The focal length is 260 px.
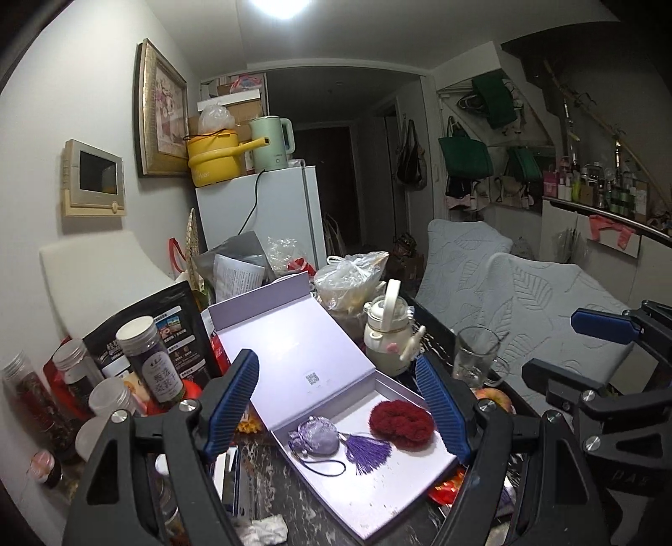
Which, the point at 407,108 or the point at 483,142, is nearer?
the point at 483,142

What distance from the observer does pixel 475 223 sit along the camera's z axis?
0.874 m

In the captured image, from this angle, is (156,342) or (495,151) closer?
(156,342)

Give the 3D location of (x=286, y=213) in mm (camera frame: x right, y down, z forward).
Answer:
(-199, -290, 1026)

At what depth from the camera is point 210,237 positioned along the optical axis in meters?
0.976

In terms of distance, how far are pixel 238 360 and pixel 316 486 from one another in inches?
12.90

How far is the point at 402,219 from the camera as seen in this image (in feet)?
9.716

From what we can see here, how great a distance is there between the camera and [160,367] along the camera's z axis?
251mm

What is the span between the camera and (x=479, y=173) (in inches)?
63.97

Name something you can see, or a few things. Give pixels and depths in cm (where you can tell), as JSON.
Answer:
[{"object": "cluttered dark marble table", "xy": [294, 500], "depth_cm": 27.3}, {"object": "white fridge", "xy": [261, 210], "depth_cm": 99.1}, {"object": "dark red fluffy scrunchie", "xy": [401, 422], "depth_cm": 34.4}, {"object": "glass mug", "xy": [475, 357]}, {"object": "purple tassel", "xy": [370, 454], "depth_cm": 33.6}, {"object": "small lilac silk pouch", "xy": [313, 437], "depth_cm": 35.0}]

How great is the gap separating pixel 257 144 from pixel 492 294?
0.901m

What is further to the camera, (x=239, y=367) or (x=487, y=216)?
(x=487, y=216)

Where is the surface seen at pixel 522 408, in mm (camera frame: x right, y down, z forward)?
(352, 232, 346)

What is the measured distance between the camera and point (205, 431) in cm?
6.3

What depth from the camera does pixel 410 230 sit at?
8.539 feet

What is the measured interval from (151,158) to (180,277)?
1.241 ft

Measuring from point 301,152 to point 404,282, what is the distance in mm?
2453

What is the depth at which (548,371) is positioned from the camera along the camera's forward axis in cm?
9.0
